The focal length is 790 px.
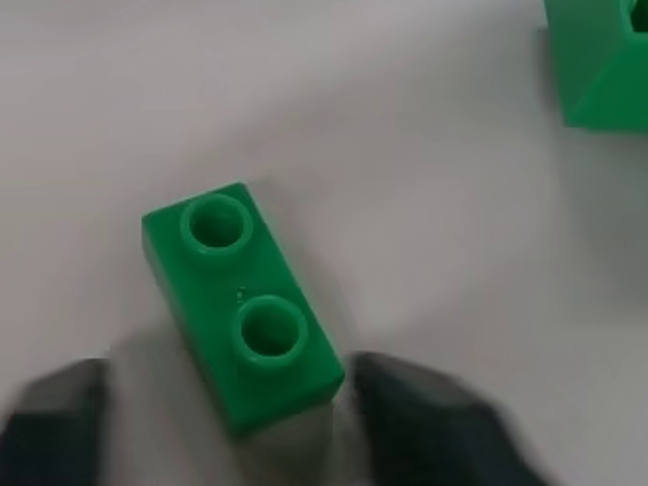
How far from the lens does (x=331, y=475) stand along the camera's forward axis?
98mm

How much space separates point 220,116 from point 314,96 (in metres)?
0.016

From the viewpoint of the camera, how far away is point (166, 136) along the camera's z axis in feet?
0.411

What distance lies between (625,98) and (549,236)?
22 millimetres

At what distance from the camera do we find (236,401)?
0.297 ft

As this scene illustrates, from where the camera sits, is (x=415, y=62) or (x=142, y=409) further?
(x=415, y=62)

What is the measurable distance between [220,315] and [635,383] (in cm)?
5.8

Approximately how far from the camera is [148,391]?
10.2 cm

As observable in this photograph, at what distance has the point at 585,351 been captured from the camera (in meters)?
0.115

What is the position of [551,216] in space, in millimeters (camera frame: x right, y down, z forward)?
(34, -4, 127)

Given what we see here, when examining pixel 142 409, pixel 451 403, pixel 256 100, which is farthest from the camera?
pixel 256 100

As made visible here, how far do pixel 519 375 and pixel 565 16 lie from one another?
59 millimetres

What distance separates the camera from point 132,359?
105 millimetres

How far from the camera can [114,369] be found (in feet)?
0.340

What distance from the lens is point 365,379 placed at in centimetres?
9.8

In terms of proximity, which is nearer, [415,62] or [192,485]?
[192,485]

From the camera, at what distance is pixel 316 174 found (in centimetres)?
12.5

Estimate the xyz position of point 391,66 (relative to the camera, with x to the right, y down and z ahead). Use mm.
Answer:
(11, -29, 138)

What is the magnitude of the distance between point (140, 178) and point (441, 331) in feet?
0.165

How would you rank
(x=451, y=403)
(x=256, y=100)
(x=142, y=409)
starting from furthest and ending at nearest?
(x=256, y=100) → (x=142, y=409) → (x=451, y=403)

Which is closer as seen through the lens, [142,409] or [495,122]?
[142,409]

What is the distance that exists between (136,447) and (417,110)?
0.071m

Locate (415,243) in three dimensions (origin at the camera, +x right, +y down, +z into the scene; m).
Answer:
(0.013, 0.000, 0.121)
